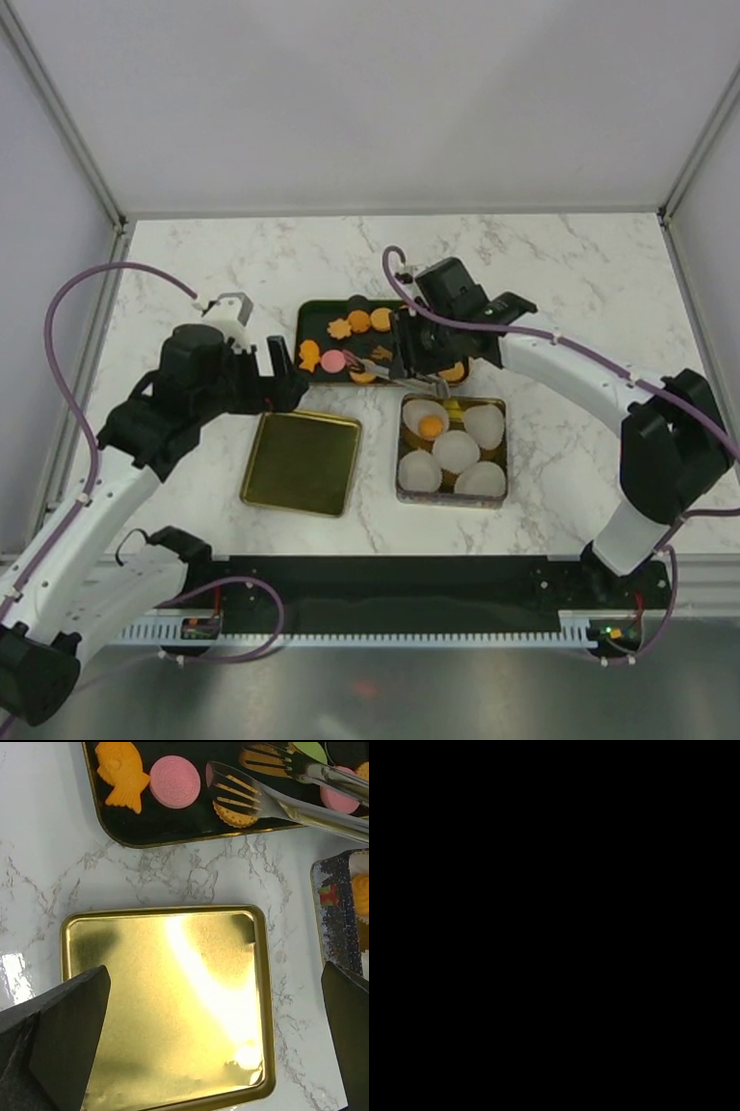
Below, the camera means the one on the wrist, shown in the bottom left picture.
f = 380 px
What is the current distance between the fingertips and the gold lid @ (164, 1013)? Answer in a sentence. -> The gold lid @ (164, 1013) lies roughly 7.3 in from the fingertips.
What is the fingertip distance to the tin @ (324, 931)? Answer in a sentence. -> The distance separating the tin @ (324, 931) from the fingertips is 9.5 in.
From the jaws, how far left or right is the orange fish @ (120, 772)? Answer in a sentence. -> The sideways correction needed to align the end effector with the orange fish @ (120, 772) is 2.9 in left.
